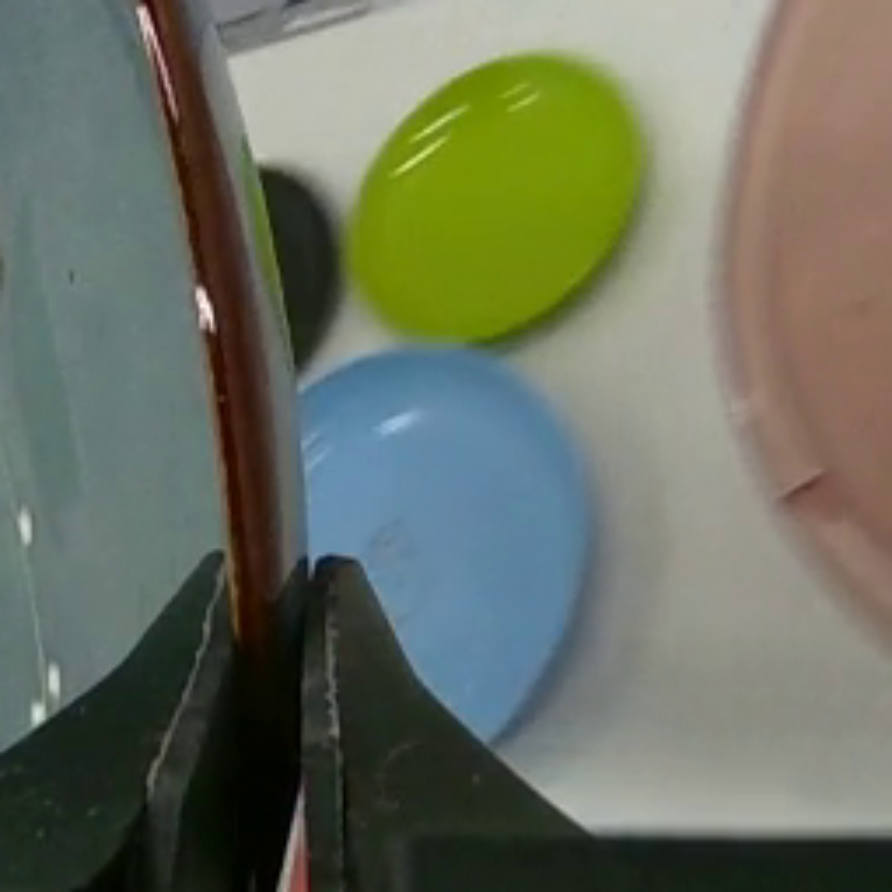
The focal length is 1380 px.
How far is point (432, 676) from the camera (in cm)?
55.6
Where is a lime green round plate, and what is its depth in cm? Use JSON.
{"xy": [498, 194], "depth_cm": 63.2}
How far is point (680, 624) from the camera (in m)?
0.51
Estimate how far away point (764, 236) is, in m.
0.37
